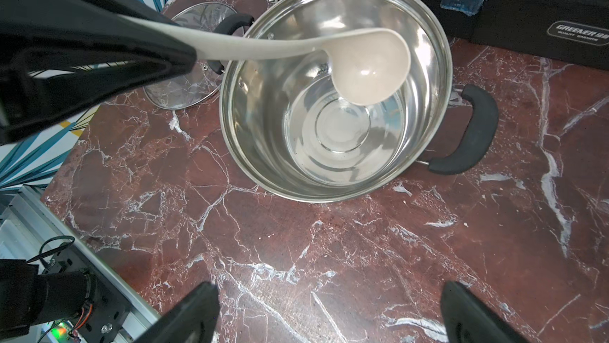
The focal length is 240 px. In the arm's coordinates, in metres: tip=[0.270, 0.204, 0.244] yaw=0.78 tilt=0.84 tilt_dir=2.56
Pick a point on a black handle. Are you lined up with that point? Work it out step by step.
Black handle: pixel (470, 132)
Where the gripper would land if it went straight down: (367, 266)
Error right in the picture ≈ 0.103 m
Error up in the picture ≈ 0.105 m
Picture right, in the arm's axes = (cos(yaw), sin(yaw)) = (cos(0.78), sin(0.78)) = (0.711, 0.703)
Picture up, in the arm's axes = (-sin(yaw), cos(yaw)) = (-0.703, 0.711)
Move = error right × picture right + error up × picture up = 0.103 × (0.711, 0.703) + 0.105 × (-0.703, 0.711) = (-0.001, 0.147) m
Target = tip + move = (0.270, 0.204) + (-0.001, 0.147) = (0.269, 0.351) m
Distance to move = √((-0.001)² + 0.147²) = 0.147 m
Lined up (within 0.02 m)? 0.147 ≥ 0.02, so no
